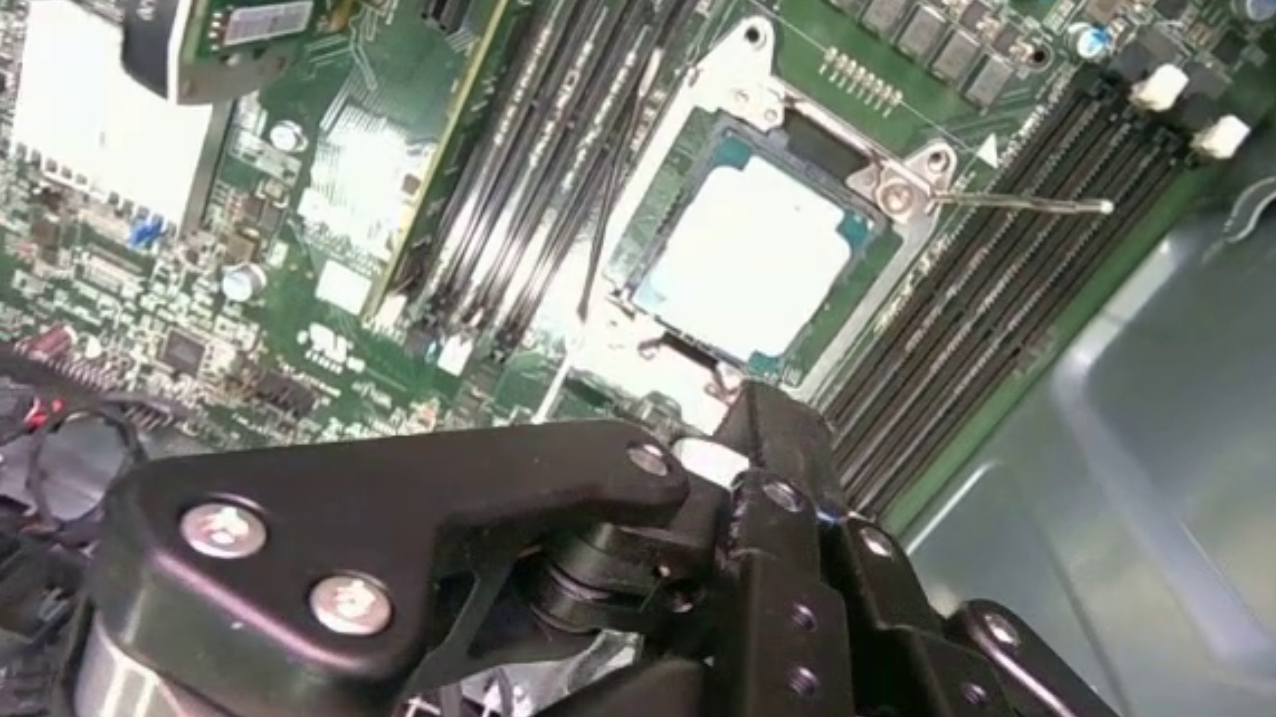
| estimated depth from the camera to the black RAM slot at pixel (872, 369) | 26 centimeters |
